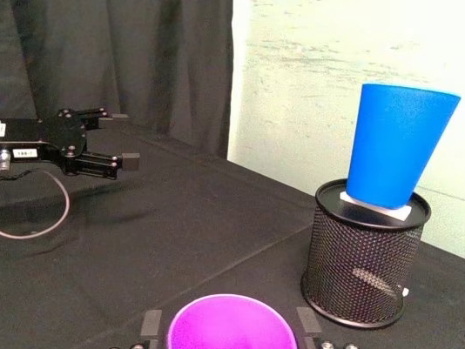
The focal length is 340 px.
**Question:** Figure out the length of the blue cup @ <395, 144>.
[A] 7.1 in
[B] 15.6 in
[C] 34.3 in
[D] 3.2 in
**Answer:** [D] 3.2 in

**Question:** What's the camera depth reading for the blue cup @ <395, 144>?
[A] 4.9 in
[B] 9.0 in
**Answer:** [B] 9.0 in

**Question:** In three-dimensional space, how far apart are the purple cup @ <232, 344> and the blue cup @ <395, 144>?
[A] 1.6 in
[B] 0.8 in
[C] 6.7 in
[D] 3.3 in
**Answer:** [C] 6.7 in

